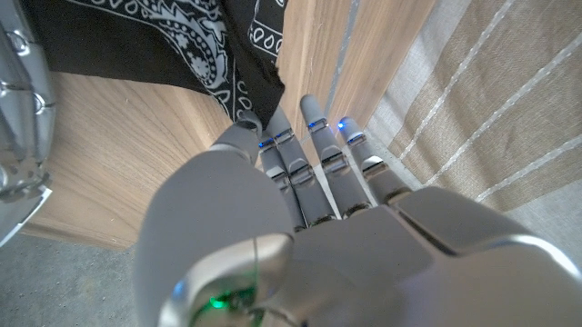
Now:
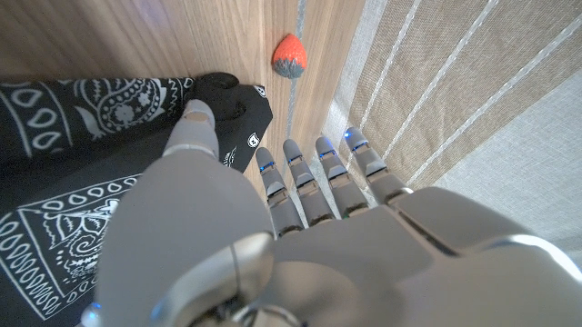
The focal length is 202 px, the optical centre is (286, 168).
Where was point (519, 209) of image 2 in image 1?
out of view
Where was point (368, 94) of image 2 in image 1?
[488, 15]
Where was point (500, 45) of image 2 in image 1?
out of view
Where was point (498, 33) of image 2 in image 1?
out of view
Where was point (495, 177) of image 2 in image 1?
out of view
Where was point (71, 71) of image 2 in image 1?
out of view
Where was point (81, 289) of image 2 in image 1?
out of view
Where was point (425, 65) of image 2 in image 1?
out of view
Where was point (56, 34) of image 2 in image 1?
out of view
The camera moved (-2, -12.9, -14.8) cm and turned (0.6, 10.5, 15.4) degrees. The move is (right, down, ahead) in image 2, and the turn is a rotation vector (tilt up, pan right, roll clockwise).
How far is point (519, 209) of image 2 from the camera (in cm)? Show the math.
Same point in image 1: out of view, so can't triangulate
Depth ≈ 51.3 cm
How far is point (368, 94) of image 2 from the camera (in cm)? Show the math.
Same point in image 1: (488, 15)
Lens distortion: small, but non-square pixels can throw off triangulation
Depth ≈ 55.5 cm
